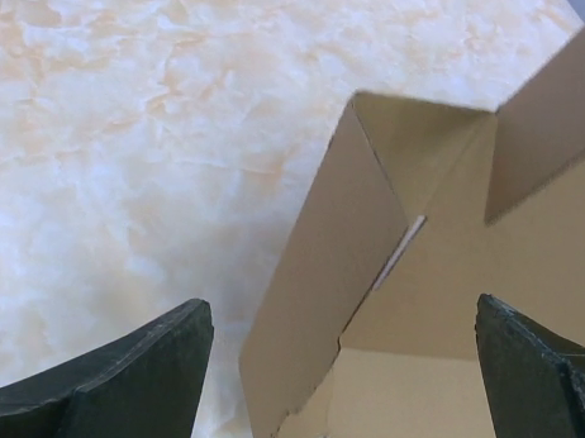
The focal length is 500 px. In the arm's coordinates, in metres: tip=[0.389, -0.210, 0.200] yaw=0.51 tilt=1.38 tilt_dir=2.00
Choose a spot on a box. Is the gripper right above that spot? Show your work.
Box: at (555, 204)
Spot straight below the gripper: (230, 409)
Offset right in the picture ≈ 0.120 m
Offset up in the picture ≈ 0.079 m
Picture right, in the arm's axes = (cos(yaw), sin(yaw)) = (cos(0.51), sin(0.51)) = (0.873, 0.488)
Picture up, in the arm's axes = (-sin(yaw), cos(yaw)) = (-0.488, 0.873)
Move = offset right * picture right + offset up * picture up = 0.120 * (0.873, 0.488) + 0.079 * (-0.488, 0.873) = (0.066, 0.128) m
Target = tip + move = (0.389, -0.210) + (0.066, 0.128) = (0.455, -0.082) m
Distance to move = sqrt(0.066^2 + 0.128^2) = 0.144 m
Lined up (within 0.02 m)? 0.144 >= 0.02, so no
